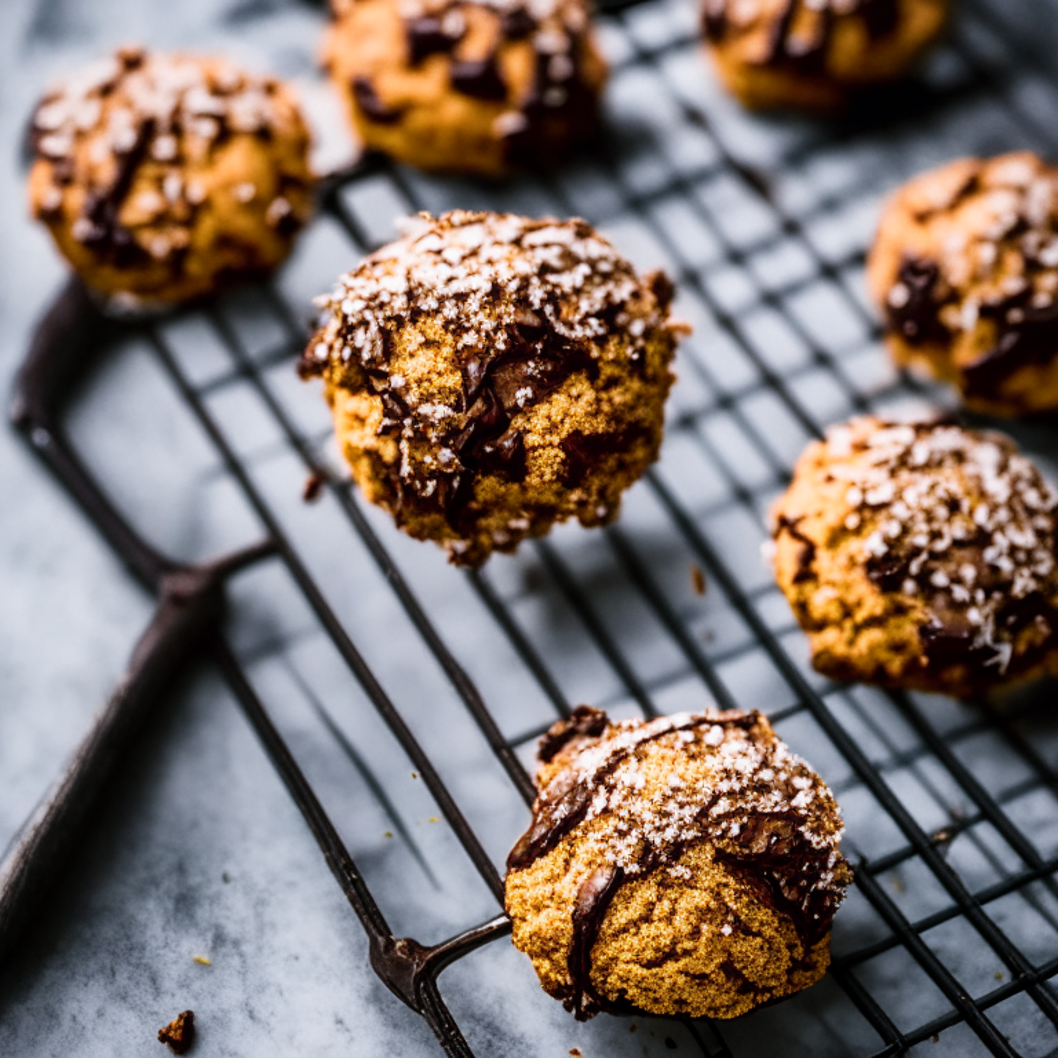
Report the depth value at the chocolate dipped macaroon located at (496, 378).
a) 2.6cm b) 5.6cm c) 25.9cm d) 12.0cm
c
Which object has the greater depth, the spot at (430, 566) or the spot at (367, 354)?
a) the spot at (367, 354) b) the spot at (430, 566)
b
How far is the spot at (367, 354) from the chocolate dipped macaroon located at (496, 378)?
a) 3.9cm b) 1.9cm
b
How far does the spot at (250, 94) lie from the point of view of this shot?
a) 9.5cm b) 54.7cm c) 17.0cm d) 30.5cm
d
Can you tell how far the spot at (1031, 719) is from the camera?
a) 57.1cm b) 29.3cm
b
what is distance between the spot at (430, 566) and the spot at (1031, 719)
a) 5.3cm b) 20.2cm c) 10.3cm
c
